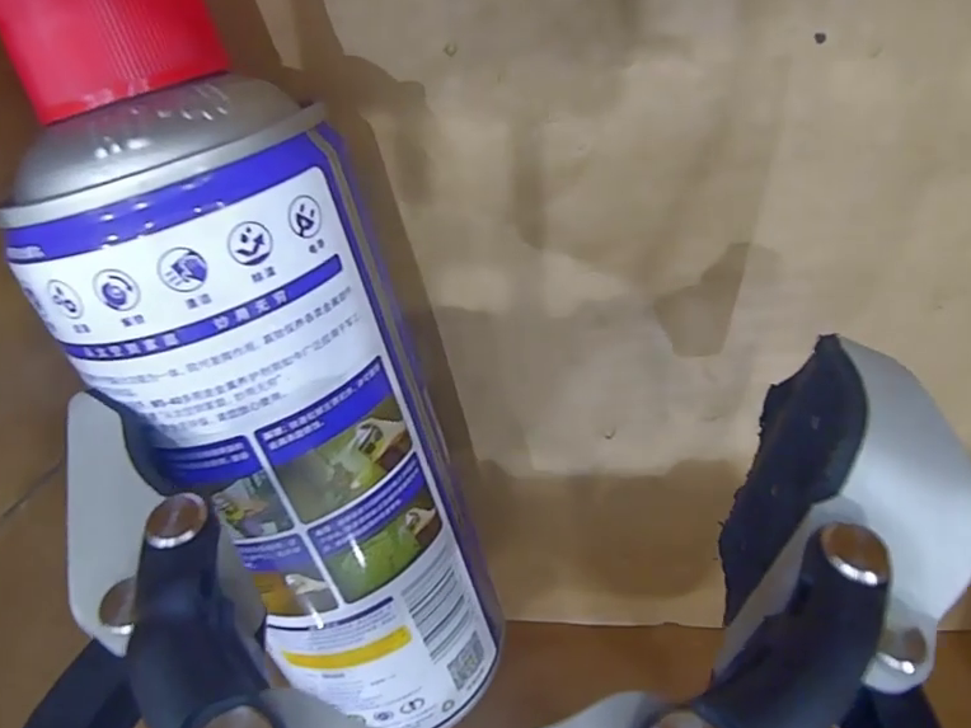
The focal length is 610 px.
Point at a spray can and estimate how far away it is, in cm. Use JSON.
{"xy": [184, 230], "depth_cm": 8.9}
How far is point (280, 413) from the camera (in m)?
0.103
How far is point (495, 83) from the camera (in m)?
0.122
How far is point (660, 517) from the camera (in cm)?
18.0
